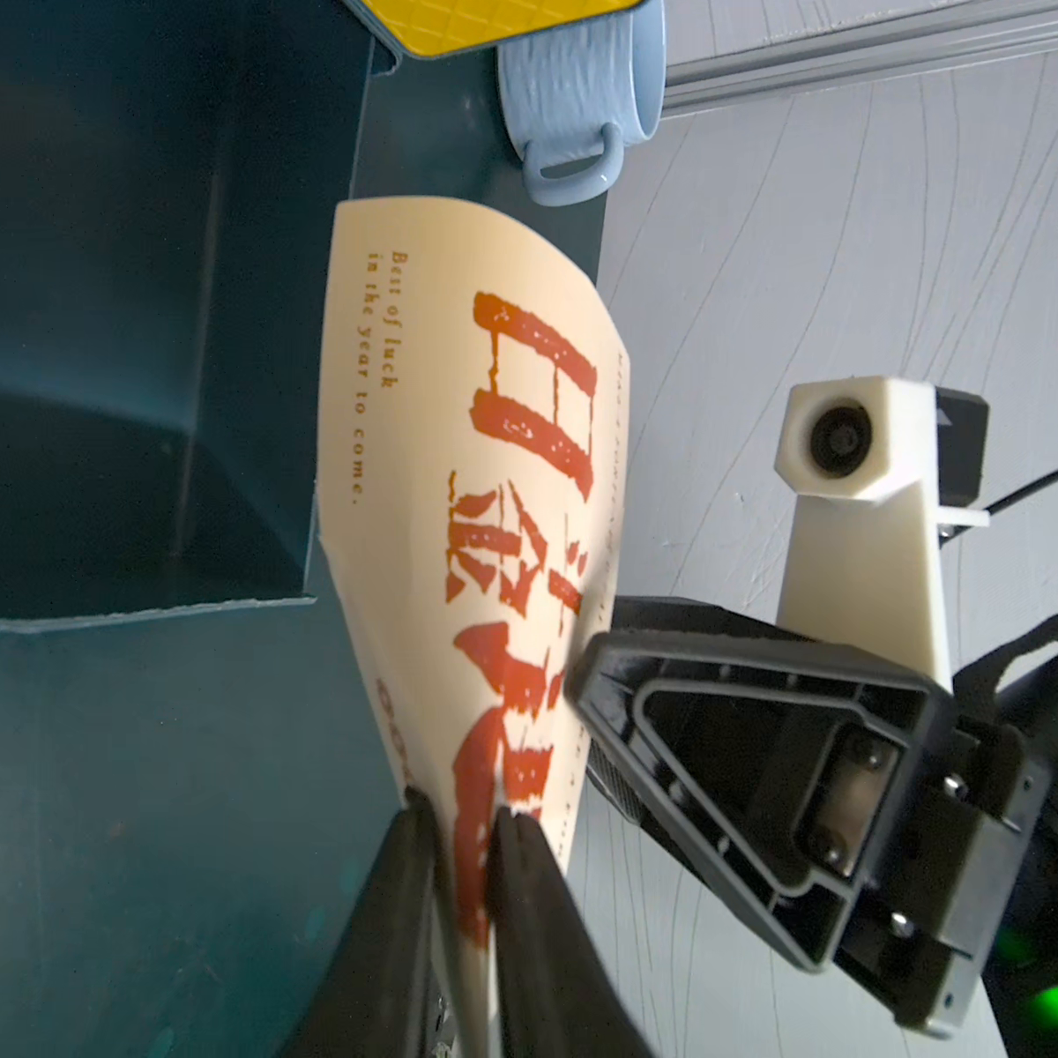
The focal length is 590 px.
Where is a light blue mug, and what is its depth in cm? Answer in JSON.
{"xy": [581, 75], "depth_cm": 34.7}
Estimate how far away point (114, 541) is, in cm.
18.7
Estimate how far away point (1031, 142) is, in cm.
48.8
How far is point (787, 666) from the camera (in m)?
0.135
